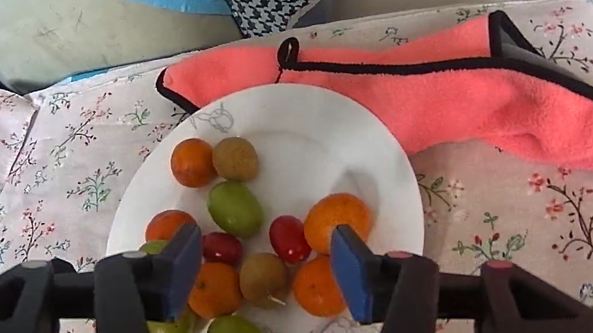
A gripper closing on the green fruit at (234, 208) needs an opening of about three centimetres.
